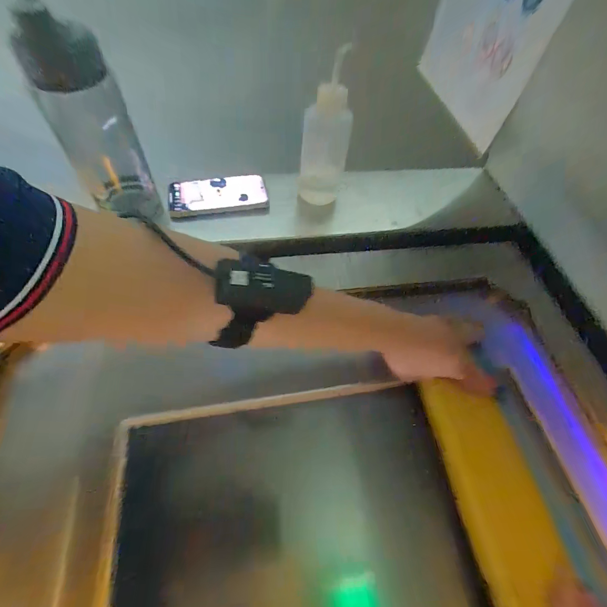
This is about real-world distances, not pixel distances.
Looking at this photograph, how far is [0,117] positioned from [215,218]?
272 millimetres

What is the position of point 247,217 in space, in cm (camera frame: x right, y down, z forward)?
(-9.4, -14.4, 54.2)

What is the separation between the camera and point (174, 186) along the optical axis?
0.54 metres

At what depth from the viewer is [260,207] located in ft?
1.77

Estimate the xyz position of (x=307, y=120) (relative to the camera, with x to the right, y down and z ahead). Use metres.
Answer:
(0.006, -0.272, 0.480)

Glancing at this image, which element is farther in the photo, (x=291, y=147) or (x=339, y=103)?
(x=291, y=147)

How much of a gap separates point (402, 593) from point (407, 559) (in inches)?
1.42

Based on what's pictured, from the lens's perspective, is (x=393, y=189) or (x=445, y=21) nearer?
(x=445, y=21)

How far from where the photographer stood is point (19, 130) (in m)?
0.39

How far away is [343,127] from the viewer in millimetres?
501

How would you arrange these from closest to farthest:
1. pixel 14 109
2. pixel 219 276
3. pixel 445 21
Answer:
pixel 219 276 → pixel 14 109 → pixel 445 21

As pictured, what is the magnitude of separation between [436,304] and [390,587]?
39.1 cm

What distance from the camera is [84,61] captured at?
0.34m

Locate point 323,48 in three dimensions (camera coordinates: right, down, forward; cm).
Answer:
(2.3, -29.7, 37.6)

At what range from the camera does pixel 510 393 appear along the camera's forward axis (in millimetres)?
436

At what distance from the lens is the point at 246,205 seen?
1.759 ft

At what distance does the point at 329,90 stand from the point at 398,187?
0.22 metres

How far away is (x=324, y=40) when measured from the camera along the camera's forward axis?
0.35m

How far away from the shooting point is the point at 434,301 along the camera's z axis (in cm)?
52.6

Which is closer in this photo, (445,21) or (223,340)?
(223,340)

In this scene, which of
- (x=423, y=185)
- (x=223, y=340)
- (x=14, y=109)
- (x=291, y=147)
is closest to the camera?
(x=223, y=340)

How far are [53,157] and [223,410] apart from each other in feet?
1.27

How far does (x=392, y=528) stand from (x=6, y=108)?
0.69 metres
